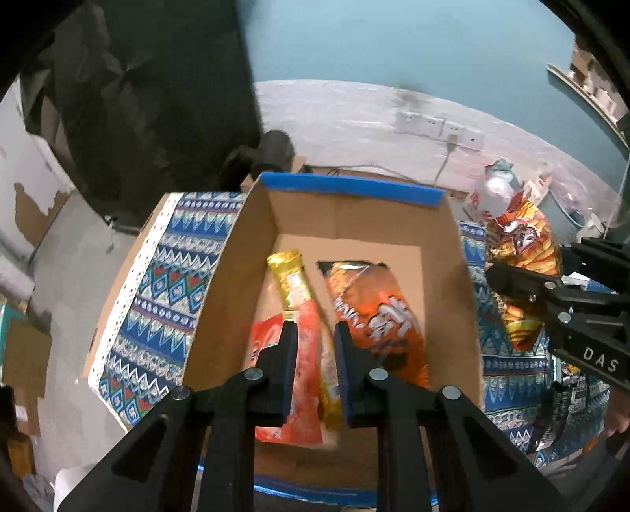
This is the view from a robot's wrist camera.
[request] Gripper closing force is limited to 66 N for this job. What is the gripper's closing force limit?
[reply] 66 N
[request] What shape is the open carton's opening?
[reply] Roughly rectangular
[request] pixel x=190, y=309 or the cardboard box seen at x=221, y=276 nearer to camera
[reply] the cardboard box seen at x=221, y=276
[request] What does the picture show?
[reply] Black gripper jaws reach over an open cardboard box holding colourful snack packets, on a table with a blue patterned cloth, while another gripper at the right is near an orange and yellow bag.
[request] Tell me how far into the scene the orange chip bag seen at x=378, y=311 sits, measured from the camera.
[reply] 22.1 centimetres
